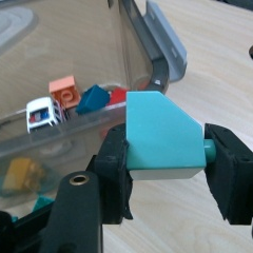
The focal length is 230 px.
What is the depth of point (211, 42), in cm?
34.7
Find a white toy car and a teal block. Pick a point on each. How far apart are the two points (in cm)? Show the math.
White toy car: at (42, 112), depth ≈ 25.0 cm
Teal block: at (162, 138), depth ≈ 8.7 cm
Gap in the image plane ≈ 12.3 cm
Depth gap = 25.0 - 8.7 = 16.3 cm
Straight-line distance = sqrt(gap in the image plane^2 + depth gap^2) = sqrt(12.3^2 + 16.3^2) = 20.4 cm
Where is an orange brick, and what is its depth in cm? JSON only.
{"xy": [64, 91], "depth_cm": 28.2}
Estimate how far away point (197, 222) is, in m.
0.222
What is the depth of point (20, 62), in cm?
26.4
